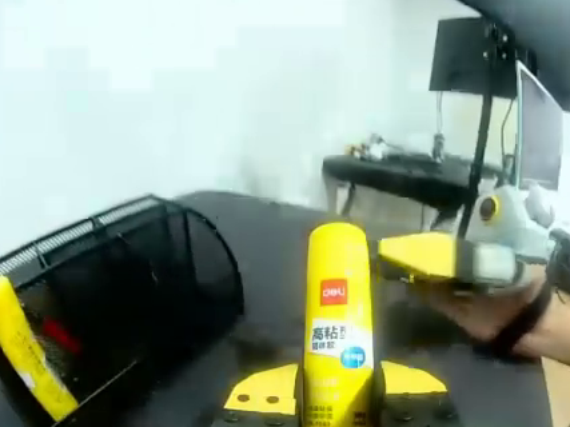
**How long is the printed label from one end to the other? Reply in plain English.**
I'd guess 26 millimeters.

**Depth to the printed label, please. Reply in plain English.**
The camera is 108 millimeters from the printed label.

